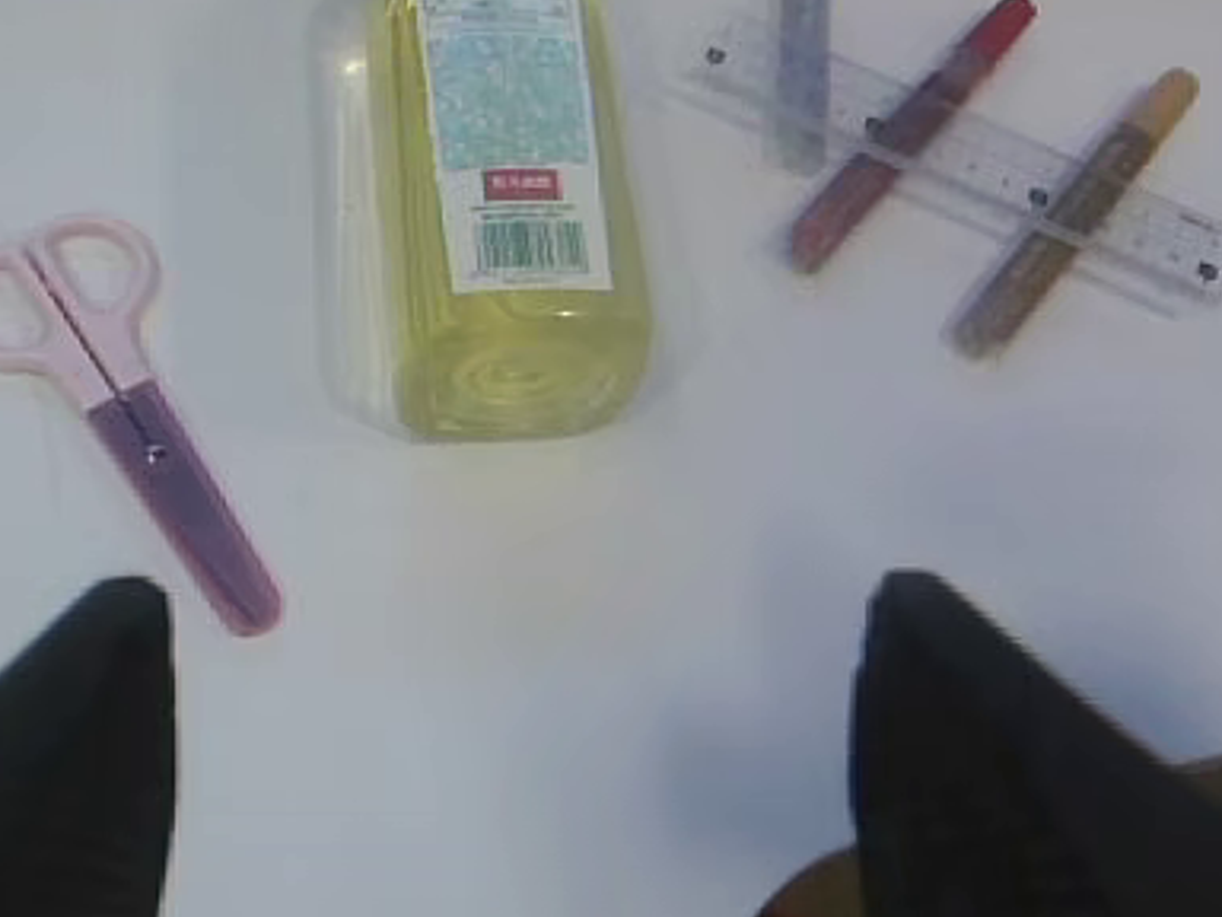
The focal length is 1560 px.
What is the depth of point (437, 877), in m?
0.344
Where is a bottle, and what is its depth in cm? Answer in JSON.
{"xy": [520, 291], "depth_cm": 35.3}
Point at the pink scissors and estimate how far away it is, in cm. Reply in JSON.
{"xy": [87, 351], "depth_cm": 39.8}
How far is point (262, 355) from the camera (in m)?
0.404
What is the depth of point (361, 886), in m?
0.341
